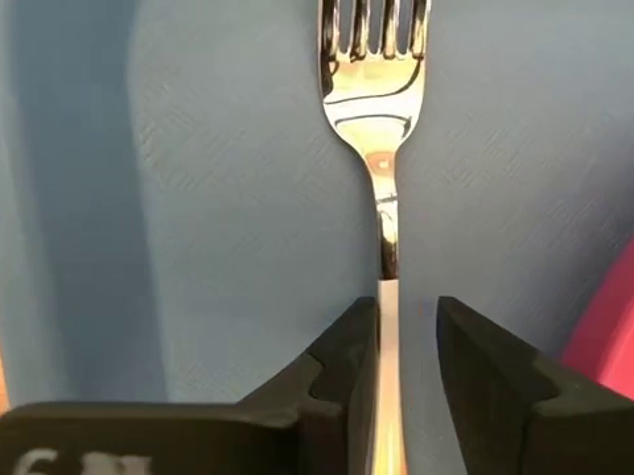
Prompt: Tell me how far into the scene the spot at column 546, row 300 sits, measured from the camera.
Response: 114 mm

Prompt: What is the depth value of the spot at column 404, row 81?
Response: 96 mm

Prompt: i need the depth for the spot at column 120, row 136
Response: 95 mm

Prompt: camera to the spot at column 422, row 98 distance pls
Response: 97 mm

Prompt: Along the viewing direction, how far away is the spot at column 50, row 74?
Response: 91 mm

Prompt: For the log: distance between the spot at column 514, row 232 and the spot at column 546, row 300?
Response: 22 mm

